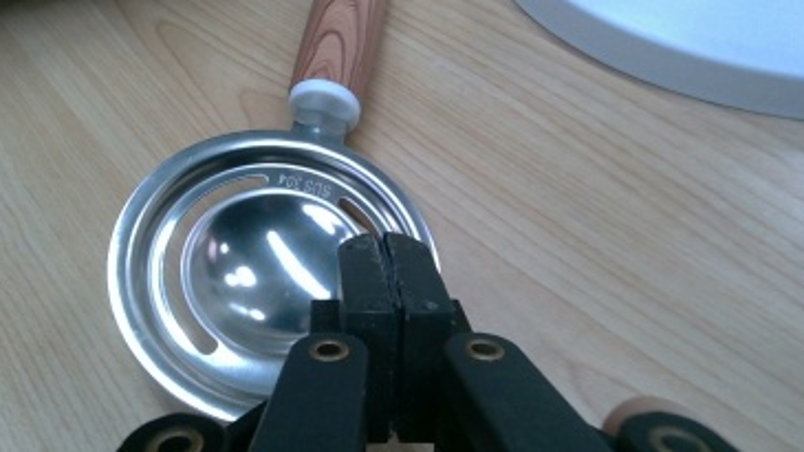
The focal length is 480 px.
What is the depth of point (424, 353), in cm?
7.5
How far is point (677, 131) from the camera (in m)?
0.129
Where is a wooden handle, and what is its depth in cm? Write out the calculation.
Pixel: (338, 51)
Opposite edges: (305, 32), (375, 49)
Size in the image = sqrt((375 - 305)^2 + (49 - 32)^2) = 72 px
Real size ≈ 2.2 cm
Depth = focal length * real size / size in the image = 480 * 2.2 / 72 = 14.7 cm
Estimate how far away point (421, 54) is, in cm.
15.7
